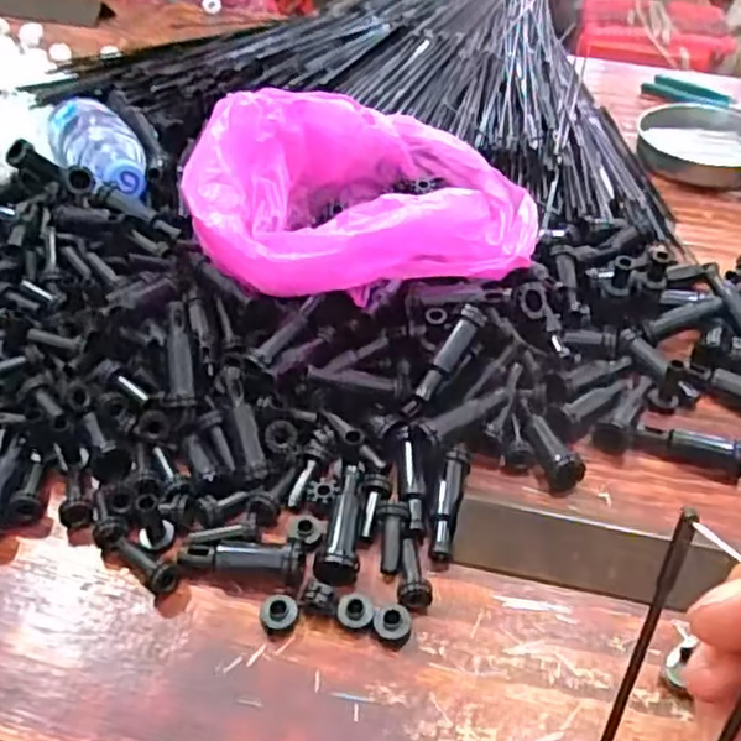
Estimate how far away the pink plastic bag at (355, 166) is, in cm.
56.1
